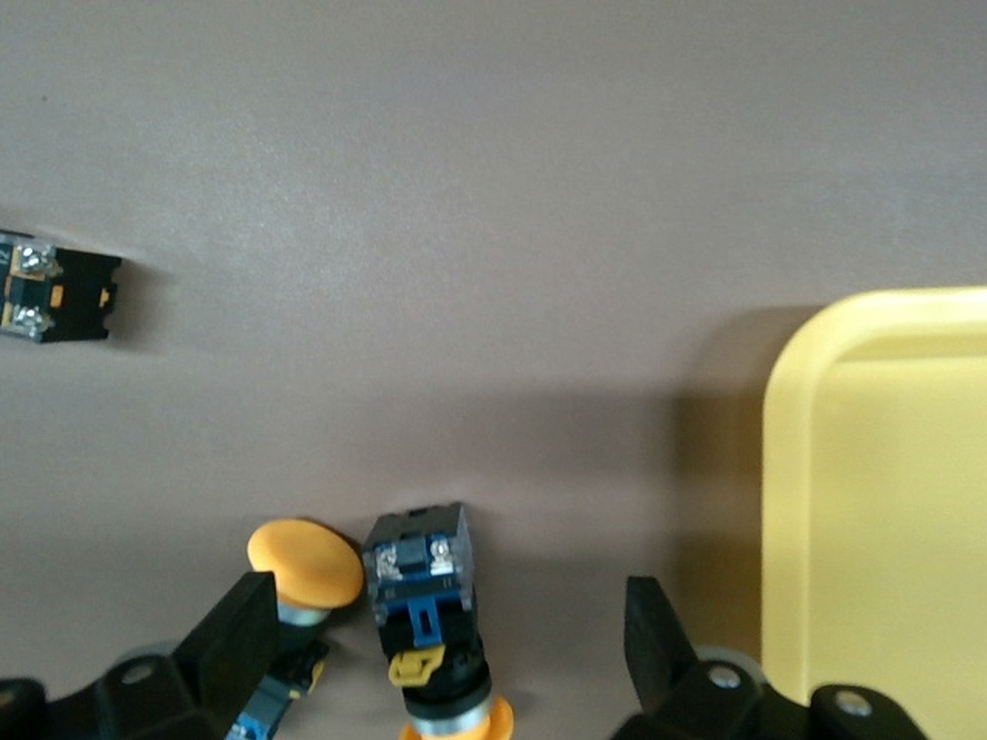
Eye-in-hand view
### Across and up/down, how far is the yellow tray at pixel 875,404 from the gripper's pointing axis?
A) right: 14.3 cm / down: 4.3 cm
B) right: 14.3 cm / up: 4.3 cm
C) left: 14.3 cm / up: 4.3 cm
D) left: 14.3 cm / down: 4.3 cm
B

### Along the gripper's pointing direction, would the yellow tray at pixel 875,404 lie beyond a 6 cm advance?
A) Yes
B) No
B

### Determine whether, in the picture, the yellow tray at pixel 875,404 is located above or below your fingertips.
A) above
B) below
A

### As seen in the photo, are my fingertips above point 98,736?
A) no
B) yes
B

